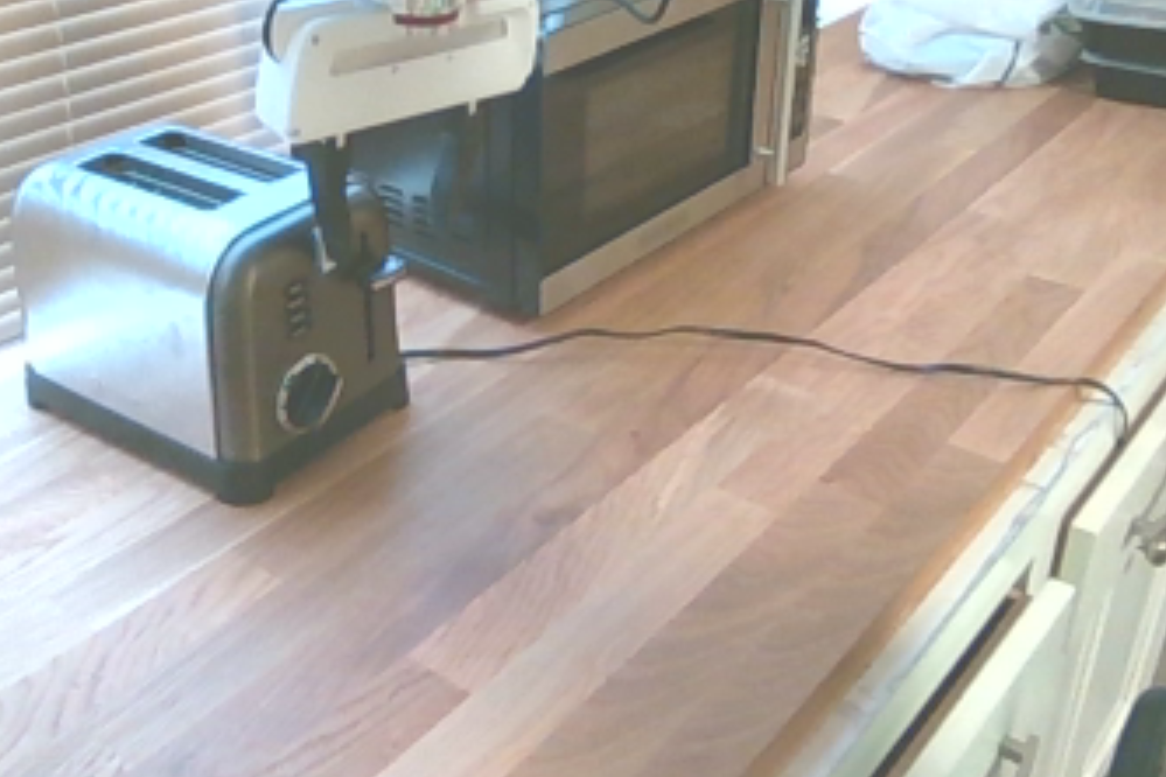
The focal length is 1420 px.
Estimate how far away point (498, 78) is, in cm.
91.7
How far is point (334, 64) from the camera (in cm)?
81.9
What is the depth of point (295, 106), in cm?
81.0
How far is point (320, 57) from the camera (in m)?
0.806
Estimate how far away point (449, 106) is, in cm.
91.8
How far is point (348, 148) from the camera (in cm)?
86.2
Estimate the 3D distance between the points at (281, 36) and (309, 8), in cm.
2.3
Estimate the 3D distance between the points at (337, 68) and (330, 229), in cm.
11.6
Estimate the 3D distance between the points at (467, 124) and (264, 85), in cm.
15.8
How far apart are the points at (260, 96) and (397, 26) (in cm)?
9.0
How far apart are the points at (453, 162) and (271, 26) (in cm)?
18.2
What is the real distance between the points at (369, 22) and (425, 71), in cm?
6.1
